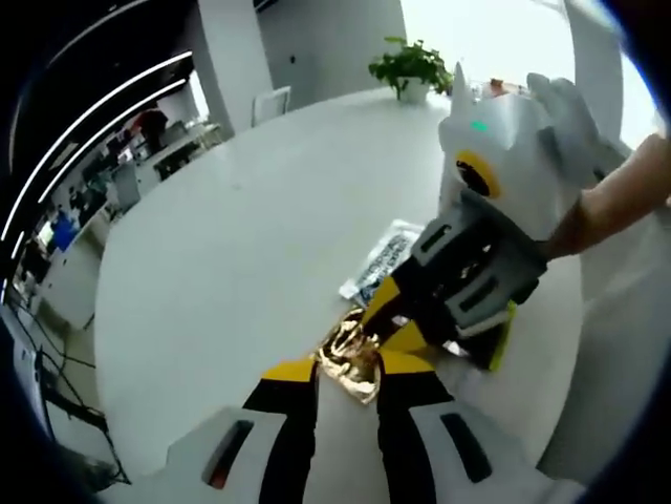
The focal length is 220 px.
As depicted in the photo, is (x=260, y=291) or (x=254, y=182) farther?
(x=254, y=182)

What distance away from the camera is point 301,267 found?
237 millimetres

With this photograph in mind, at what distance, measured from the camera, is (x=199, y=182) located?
513 millimetres

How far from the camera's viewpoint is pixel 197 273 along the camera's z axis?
258mm

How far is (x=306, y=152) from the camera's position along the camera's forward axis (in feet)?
1.563

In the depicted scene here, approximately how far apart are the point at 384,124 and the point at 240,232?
51.3cm

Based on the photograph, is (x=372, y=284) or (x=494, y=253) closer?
(x=494, y=253)

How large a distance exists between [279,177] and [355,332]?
33.5 centimetres

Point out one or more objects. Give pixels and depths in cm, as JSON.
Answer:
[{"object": "crumpled gold foil packet", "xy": [351, 355], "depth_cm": 16.3}, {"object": "potted plant", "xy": [411, 68], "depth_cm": 65.3}, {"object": "white table", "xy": [241, 240], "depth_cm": 28.7}]

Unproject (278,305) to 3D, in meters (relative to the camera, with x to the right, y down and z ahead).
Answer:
(-0.061, 0.052, 0.208)

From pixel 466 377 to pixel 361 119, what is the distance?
2.429ft

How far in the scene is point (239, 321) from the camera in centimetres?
19.9

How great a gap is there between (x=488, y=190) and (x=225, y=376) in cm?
23.4

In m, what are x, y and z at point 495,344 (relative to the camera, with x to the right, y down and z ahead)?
(0.129, 0.078, 0.140)

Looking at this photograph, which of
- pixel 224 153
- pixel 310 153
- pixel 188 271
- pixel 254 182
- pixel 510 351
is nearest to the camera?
pixel 510 351

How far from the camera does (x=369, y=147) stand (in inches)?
17.40

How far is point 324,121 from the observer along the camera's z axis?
69.6 cm

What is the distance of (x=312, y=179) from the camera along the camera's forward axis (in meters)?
0.373
